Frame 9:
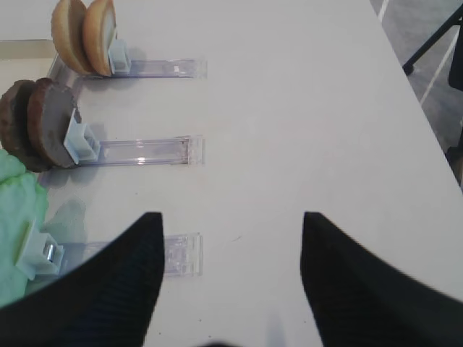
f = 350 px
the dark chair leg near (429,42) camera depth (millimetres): 1433
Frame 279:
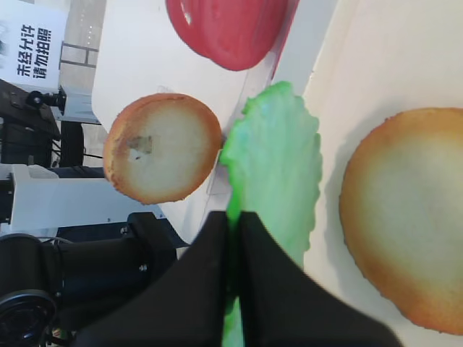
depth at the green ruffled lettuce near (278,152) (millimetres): 145
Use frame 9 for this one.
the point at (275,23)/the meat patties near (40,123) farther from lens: point at (275,23)
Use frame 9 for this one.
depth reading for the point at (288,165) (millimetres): 395
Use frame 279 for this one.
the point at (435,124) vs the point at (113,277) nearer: point at (435,124)
